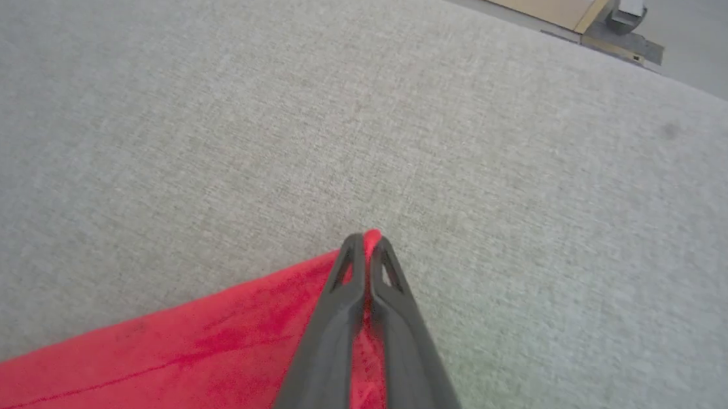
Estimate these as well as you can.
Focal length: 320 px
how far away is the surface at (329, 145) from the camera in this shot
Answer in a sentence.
From where the picture was taken, the surface at (329, 145) is about 13.8 cm away.
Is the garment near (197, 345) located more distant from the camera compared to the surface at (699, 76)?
No.
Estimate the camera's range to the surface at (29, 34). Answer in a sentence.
The surface at (29, 34) appears at a camera distance of 15.7 cm.
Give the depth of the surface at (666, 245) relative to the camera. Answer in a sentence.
From the lens, the surface at (666, 245) is about 12.8 cm away.
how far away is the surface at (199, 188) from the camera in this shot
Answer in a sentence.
In this image, the depth of the surface at (199, 188) is roughly 12.9 cm.
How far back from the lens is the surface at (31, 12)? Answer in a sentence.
The photo places the surface at (31, 12) at a depth of 16.3 cm.
